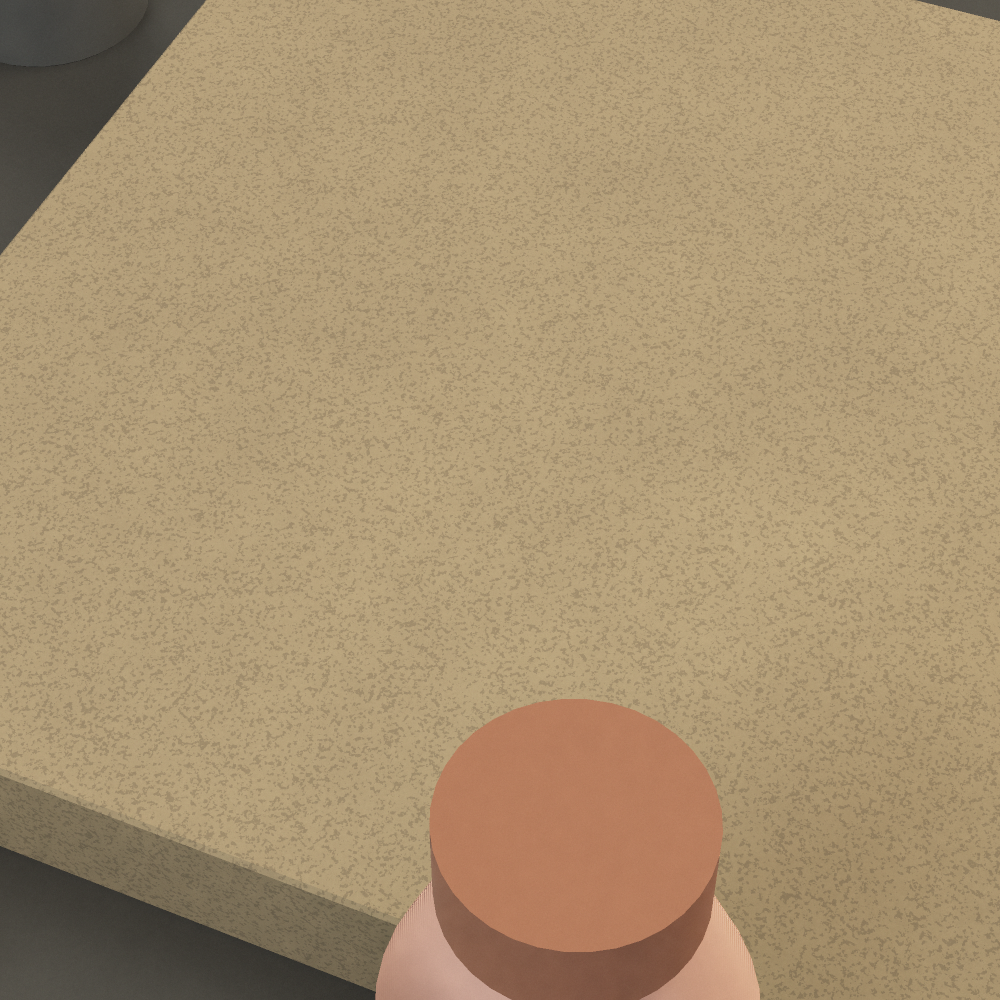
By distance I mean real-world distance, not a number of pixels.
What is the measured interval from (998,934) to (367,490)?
0.13 metres

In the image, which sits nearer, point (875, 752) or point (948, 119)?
point (875, 752)

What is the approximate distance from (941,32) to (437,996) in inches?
11.62

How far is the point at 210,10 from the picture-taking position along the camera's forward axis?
0.47 meters

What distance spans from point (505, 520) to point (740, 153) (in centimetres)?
10.7

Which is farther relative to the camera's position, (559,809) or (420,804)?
(420,804)

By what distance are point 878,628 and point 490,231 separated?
0.382 ft

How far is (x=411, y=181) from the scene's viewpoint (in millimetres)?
440

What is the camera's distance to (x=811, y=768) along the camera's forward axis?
0.35 metres

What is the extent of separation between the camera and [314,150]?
1.465 feet

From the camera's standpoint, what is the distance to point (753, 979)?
0.26 m

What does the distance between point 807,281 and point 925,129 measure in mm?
52

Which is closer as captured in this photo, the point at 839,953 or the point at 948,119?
the point at 839,953

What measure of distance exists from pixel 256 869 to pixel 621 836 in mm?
129

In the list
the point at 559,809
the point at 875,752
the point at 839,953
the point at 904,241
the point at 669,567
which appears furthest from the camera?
the point at 904,241

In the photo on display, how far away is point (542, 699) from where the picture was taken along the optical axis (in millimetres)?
361

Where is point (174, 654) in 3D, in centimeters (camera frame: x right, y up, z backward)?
(-5.4, -2.6, -36.7)

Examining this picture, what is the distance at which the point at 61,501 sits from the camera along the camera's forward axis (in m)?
0.39

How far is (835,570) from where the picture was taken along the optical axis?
37.7 centimetres

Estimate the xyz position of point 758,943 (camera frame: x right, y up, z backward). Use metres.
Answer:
(0.039, -0.067, -0.332)

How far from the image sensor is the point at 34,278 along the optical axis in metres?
0.42

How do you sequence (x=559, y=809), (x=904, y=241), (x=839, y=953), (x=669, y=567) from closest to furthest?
1. (x=559, y=809)
2. (x=839, y=953)
3. (x=669, y=567)
4. (x=904, y=241)

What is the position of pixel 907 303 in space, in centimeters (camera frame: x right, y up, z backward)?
(7.7, 3.7, -41.8)
